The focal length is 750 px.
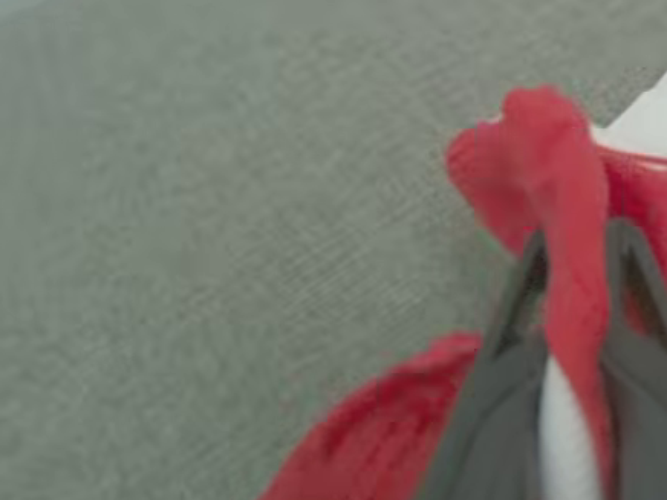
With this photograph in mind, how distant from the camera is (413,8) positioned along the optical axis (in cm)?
20.8

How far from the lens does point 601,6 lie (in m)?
0.190

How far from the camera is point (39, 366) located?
0.173 meters

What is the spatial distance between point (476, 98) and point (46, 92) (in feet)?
0.380

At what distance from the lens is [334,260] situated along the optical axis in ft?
0.547

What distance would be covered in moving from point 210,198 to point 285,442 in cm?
6.4

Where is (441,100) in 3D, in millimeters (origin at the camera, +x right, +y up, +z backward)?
(27, 37, -185)

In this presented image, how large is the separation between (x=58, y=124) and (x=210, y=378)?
0.091 meters

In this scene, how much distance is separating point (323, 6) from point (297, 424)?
123mm

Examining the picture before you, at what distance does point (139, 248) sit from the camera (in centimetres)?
18.3

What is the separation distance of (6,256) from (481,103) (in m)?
0.112

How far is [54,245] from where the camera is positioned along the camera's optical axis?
0.624 ft

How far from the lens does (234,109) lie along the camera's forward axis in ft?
0.660

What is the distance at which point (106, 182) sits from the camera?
0.647ft

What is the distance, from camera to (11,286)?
18.6 cm

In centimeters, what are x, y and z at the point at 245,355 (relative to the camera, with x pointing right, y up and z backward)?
(-1.6, -2.1, -16.0)

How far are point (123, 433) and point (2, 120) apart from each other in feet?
0.338

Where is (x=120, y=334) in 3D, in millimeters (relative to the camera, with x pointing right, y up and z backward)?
(-41, -17, -172)
